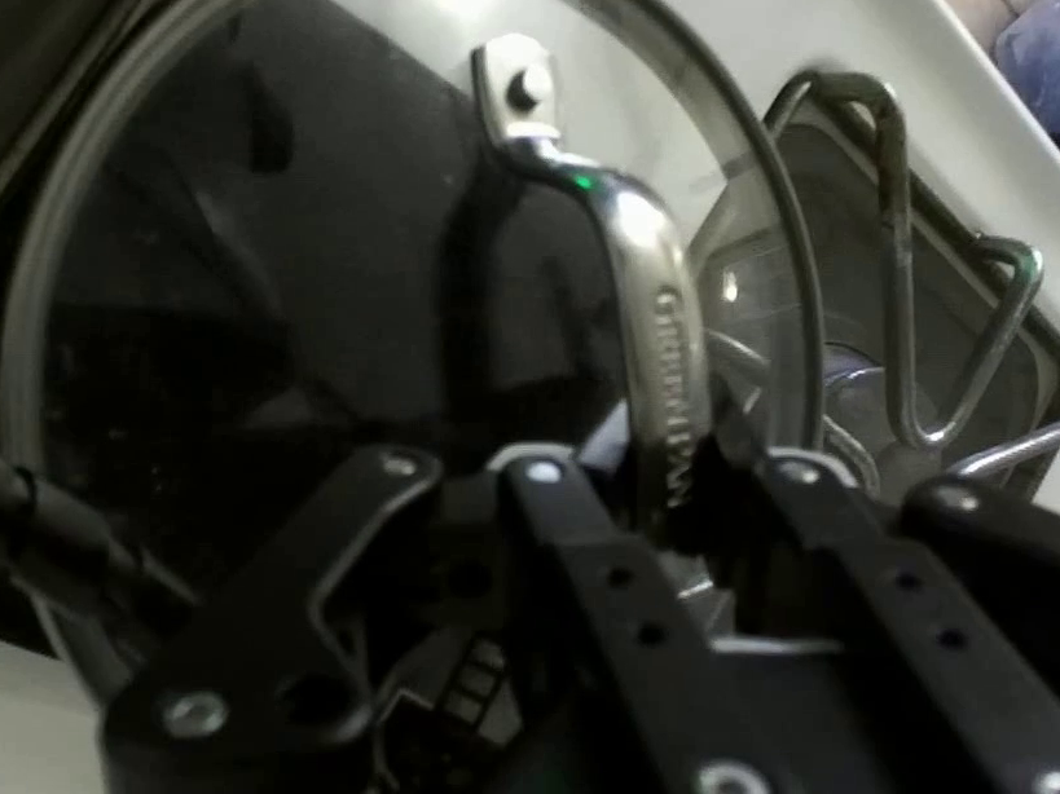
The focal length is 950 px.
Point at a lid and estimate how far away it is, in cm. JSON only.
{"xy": [346, 265], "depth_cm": 16.6}
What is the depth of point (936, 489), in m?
0.122
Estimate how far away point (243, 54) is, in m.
0.160
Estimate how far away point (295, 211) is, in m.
0.163
